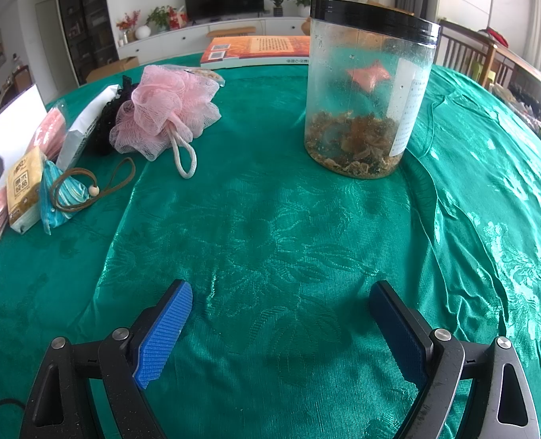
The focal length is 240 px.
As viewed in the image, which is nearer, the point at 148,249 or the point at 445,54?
the point at 148,249

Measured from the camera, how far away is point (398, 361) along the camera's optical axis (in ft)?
0.239

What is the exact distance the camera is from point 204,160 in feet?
0.594

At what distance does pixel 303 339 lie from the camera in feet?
0.326

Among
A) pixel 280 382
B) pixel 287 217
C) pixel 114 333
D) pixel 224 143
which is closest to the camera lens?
pixel 114 333

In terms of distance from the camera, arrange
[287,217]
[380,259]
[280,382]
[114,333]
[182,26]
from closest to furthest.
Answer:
[114,333]
[280,382]
[380,259]
[287,217]
[182,26]

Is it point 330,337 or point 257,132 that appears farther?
point 257,132

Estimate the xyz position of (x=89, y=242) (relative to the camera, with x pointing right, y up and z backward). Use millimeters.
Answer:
(-127, -16, -137)

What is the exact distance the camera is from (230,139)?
0.648 feet

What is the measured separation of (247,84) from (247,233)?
23.0 cm

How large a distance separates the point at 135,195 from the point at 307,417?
0.573 ft

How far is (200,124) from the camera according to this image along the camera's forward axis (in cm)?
18.9

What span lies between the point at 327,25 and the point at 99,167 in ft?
0.729

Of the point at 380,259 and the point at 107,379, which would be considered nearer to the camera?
the point at 107,379

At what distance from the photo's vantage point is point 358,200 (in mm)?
149

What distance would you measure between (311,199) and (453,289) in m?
0.103

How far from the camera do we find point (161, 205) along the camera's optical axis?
0.154 meters

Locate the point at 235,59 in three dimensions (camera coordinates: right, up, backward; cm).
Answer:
(-5.7, 25.0, -32.1)

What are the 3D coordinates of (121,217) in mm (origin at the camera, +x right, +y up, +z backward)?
(-105, 1, -149)

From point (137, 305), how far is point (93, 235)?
0.072 meters

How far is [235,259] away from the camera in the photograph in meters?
0.127

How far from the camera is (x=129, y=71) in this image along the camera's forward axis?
1.365ft

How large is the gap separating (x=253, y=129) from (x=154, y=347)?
18.5 cm
